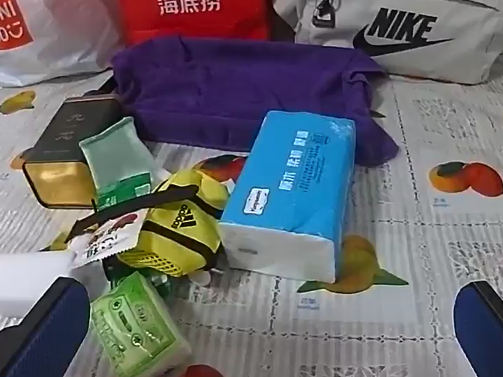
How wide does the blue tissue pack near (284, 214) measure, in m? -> I'd put it at 0.089 m.
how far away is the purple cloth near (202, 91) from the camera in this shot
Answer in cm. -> Around 56.7 cm.
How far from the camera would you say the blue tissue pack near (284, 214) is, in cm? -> The camera is 31.5 cm from the blue tissue pack near (284, 214).
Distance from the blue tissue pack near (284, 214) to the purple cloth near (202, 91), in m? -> Estimated: 0.301 m.
